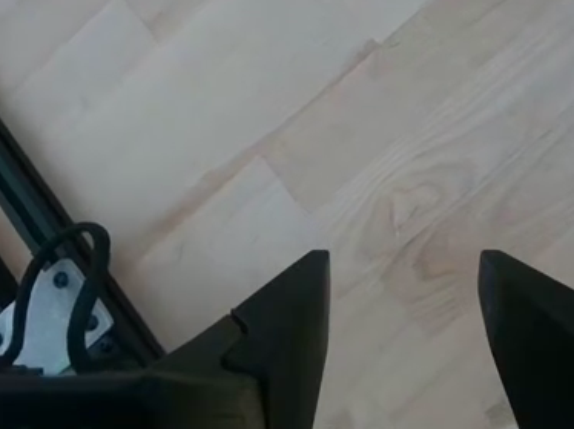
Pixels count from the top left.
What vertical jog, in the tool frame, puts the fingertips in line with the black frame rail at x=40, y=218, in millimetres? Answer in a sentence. In gripper coordinates, the vertical correction needed to align with the black frame rail at x=40, y=218 is 58 millimetres down.
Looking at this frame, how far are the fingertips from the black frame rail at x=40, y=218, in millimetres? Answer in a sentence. Measured from the fingertips, the black frame rail at x=40, y=218 is 265 millimetres away.
